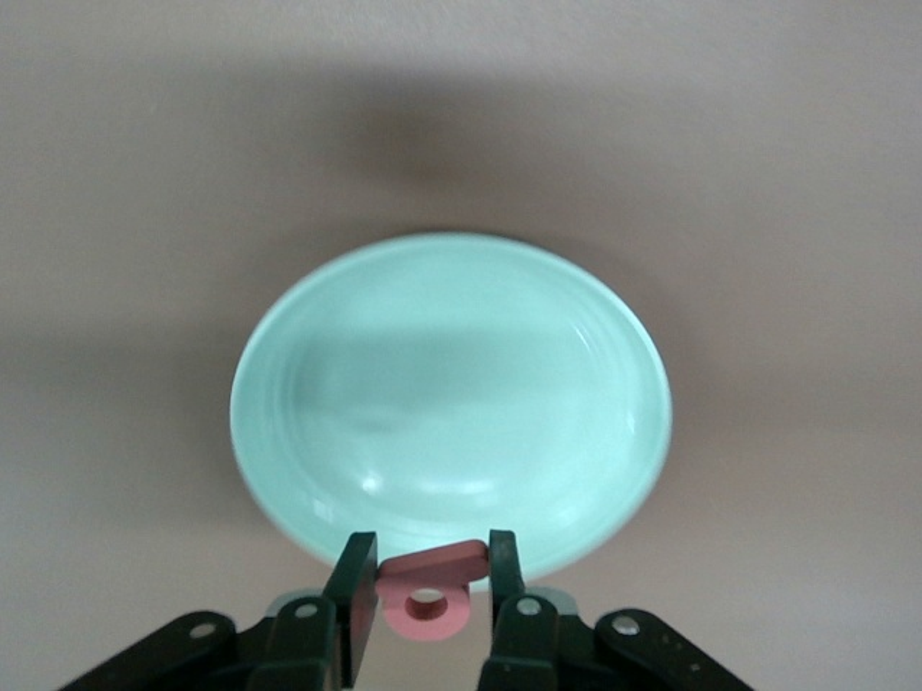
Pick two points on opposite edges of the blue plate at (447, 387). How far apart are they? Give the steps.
Actual span: about 19.1 cm
Edges: (233, 384), (670, 419)
Span in pixels = sqrt((670 - 233)^2 + (419 - 384)^2) = 438 px
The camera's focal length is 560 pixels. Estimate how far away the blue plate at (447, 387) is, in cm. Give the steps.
Depth = focal length * actual span / span in pixels = 560 * 19.1 / 438 = 24.4 cm
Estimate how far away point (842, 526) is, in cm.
33.1
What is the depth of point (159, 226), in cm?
22.7
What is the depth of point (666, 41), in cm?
20.0
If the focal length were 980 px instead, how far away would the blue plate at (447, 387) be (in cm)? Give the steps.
Depth = focal length * actual span / span in pixels = 980 * 19.1 / 438 = 42.7 cm
